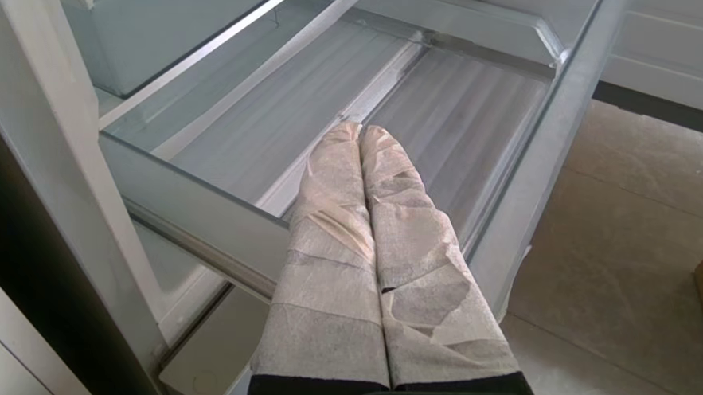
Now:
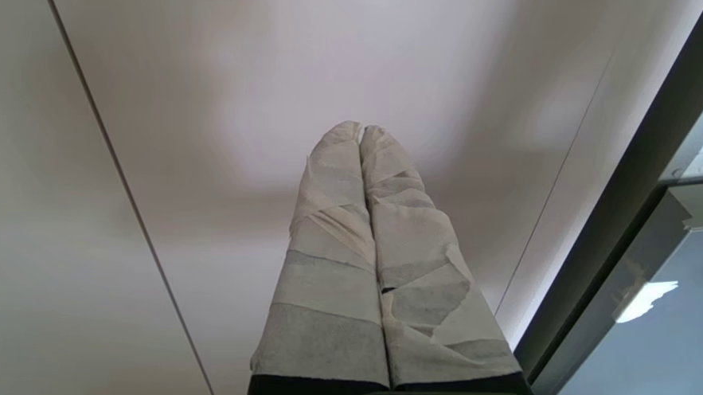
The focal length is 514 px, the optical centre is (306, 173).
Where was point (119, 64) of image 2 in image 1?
out of view
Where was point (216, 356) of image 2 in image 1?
out of view
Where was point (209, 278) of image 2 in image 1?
out of view
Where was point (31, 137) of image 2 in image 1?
out of view
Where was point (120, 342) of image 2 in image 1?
out of view
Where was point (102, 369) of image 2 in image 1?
out of view
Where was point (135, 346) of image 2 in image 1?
out of view
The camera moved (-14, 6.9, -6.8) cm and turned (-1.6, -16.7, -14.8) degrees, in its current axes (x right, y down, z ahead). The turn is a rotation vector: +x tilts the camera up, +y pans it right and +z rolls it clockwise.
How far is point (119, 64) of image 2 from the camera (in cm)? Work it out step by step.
Same point in image 1: out of view, so can't triangulate
Depth ≈ 39.7 cm
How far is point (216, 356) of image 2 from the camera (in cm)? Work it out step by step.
Same point in image 1: out of view, so can't triangulate
Depth ≈ 81.5 cm
